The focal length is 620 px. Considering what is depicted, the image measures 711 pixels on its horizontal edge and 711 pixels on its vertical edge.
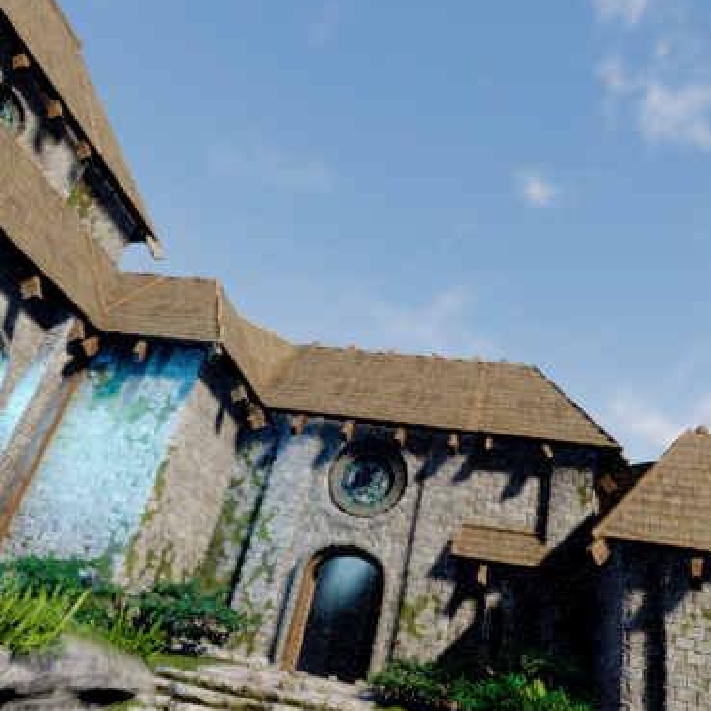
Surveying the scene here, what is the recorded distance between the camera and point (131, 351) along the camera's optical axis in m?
14.6

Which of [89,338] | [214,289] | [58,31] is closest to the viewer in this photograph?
[89,338]

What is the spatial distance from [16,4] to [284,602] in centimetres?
1614

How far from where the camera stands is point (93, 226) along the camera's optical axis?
19.3m

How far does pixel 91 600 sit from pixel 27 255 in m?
6.61

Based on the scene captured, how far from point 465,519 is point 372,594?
6713mm

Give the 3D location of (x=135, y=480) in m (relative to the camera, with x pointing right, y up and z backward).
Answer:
(-4.41, -2.61, -12.75)

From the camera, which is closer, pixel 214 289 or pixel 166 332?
pixel 166 332

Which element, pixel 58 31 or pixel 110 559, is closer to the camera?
pixel 110 559

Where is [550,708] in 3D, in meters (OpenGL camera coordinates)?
(2.92, -5.30, -8.71)

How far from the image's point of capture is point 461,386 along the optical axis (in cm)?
1661

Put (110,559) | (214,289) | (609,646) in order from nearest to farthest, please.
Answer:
(609,646) < (110,559) < (214,289)

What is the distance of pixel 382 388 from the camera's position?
54.8 ft

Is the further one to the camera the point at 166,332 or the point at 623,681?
the point at 166,332

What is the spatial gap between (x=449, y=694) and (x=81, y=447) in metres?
9.00

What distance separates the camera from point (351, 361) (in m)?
18.3

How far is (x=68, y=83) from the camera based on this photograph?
1867cm

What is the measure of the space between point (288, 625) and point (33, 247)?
944 cm

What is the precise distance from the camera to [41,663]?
23.2ft

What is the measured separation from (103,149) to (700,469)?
1817cm

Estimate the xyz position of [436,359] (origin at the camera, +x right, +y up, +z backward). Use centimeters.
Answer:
(245, -19, -1819)

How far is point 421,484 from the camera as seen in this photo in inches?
572

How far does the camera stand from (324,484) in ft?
49.2
